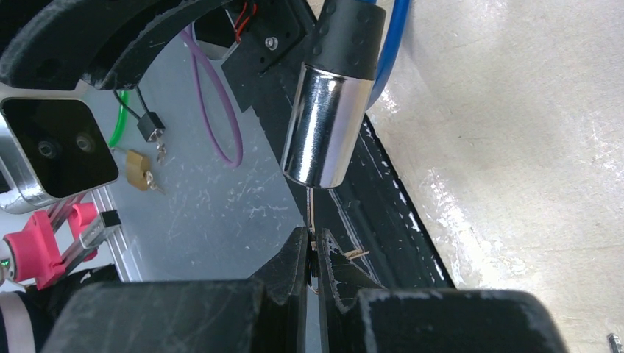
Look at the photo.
<question>Can you tell whether the chrome cylinder is broader than 0.01 metres?</question>
<answer>Yes.</answer>
<question>What's the end-to-end length of the chrome cylinder? Answer in a sentence.</question>
<answer>In real life, the chrome cylinder is about 0.038 metres long.</answer>
